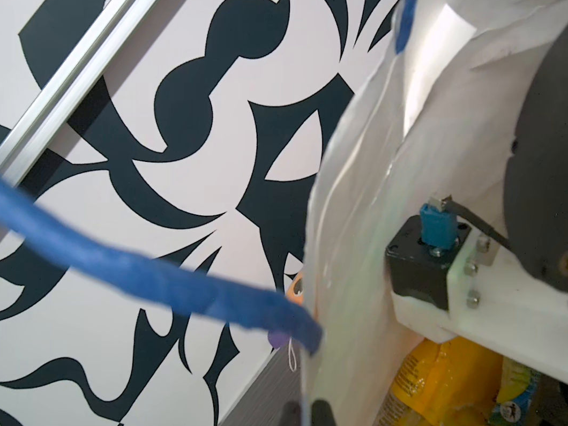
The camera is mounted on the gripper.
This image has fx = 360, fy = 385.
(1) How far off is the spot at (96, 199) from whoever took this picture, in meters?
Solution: Approx. 0.421 meters
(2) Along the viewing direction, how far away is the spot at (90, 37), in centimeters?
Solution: Approx. 36.4 centimeters
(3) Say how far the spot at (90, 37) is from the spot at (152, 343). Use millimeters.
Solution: Approx. 351 millimeters
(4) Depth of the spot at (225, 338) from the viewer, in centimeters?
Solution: Approx. 53.6 centimeters
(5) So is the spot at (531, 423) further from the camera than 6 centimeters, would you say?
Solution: Yes
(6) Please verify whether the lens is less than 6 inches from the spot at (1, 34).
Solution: No
